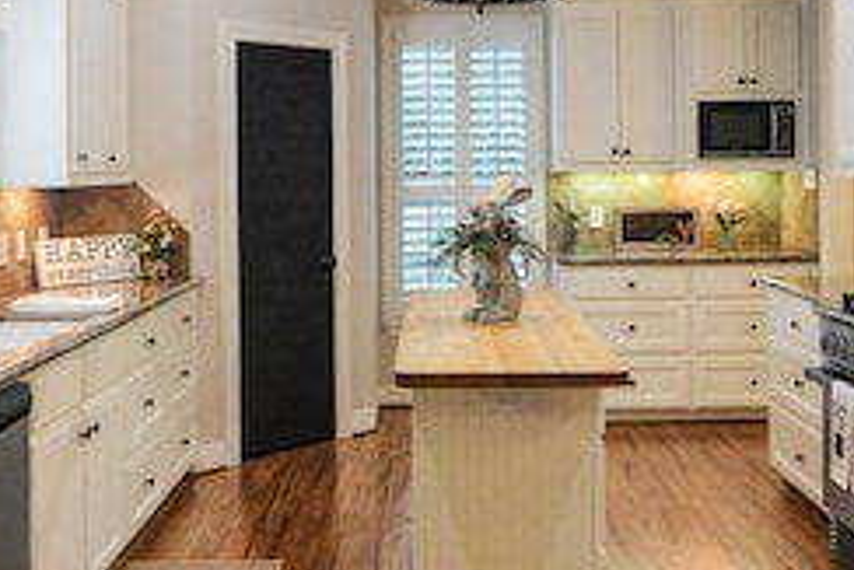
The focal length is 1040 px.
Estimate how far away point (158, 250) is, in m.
5.09
